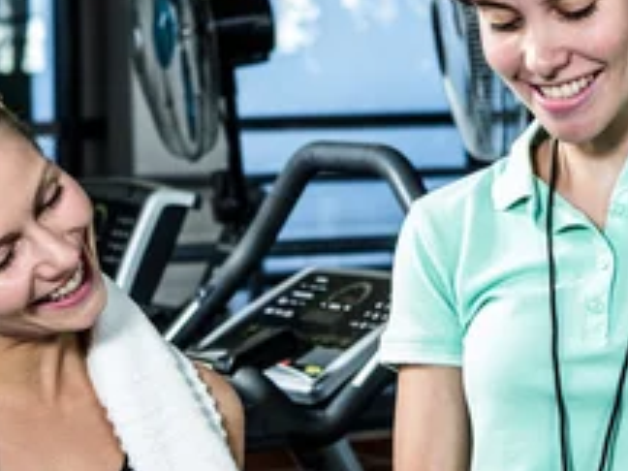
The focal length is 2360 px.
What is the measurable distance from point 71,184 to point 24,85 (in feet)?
24.9

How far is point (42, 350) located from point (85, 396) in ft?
0.14

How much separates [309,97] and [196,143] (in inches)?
216

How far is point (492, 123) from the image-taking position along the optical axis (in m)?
3.05

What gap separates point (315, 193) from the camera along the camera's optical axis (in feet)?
33.1

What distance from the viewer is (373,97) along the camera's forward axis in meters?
9.68

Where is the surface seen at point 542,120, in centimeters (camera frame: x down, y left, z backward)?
(-7, -14, -148)

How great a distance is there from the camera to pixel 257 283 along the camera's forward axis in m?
7.27

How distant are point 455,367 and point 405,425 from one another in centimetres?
5

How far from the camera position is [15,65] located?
895 centimetres

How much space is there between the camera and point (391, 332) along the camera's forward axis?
5.18 ft

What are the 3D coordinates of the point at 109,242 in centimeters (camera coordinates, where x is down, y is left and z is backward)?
(1, 29, -335)

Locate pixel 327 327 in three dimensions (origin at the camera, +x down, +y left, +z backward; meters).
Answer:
(0.11, -0.02, -2.80)

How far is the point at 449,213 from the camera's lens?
1.56 meters

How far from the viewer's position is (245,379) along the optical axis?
8.62 ft

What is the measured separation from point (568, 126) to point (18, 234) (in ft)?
1.12

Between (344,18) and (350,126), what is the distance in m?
0.46

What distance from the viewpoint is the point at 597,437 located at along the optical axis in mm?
1446
